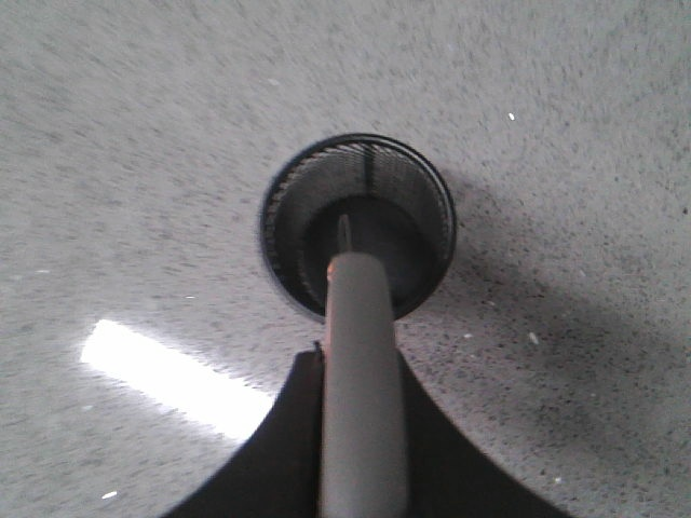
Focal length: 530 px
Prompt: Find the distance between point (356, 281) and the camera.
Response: Maybe 10.1 cm.

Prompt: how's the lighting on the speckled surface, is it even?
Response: no, there's a bright streak of glare on the lower left while the rest is fairly dim.

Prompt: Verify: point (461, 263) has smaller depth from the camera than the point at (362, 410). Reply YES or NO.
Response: NO

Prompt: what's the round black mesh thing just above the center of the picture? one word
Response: cup

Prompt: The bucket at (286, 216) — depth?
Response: Depth: 26.4 cm.

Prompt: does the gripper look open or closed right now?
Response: closed around a long grey object

